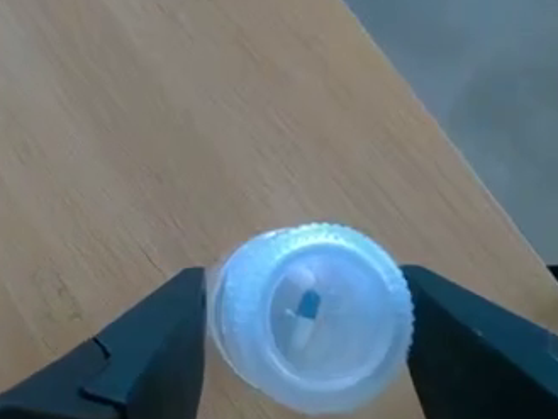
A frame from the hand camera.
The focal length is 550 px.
> How big is the gap between the gripper tips and the bottle? Roughly is fine. Spell it out.
twenty millimetres
